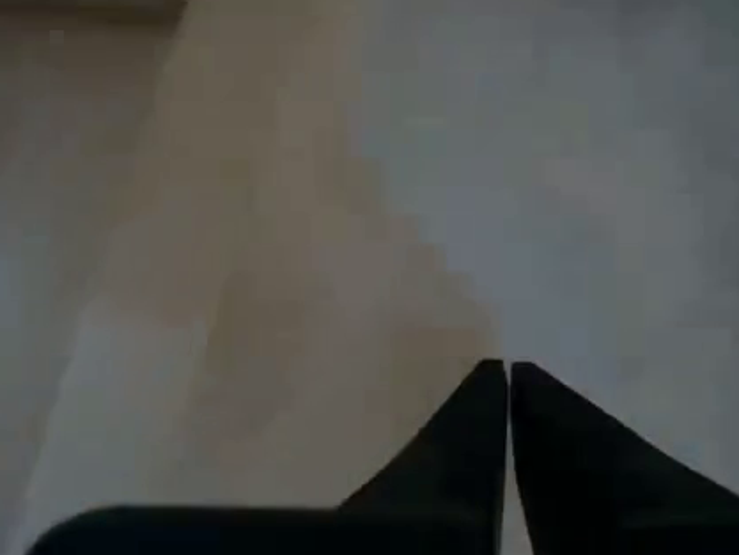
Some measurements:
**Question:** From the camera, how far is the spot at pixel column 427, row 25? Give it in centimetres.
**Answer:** 21.0 centimeters

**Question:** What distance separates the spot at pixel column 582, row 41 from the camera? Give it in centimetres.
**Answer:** 20.5 centimeters

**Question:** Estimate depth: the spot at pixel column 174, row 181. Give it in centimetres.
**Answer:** 20.8 centimeters

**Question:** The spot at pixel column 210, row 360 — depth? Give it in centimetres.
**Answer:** 19.9 centimeters

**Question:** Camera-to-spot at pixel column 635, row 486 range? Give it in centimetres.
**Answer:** 5.7 centimeters

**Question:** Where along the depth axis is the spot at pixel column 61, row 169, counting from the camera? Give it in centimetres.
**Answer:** 21.2 centimeters

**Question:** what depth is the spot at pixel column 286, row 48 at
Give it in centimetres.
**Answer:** 21.2 centimeters

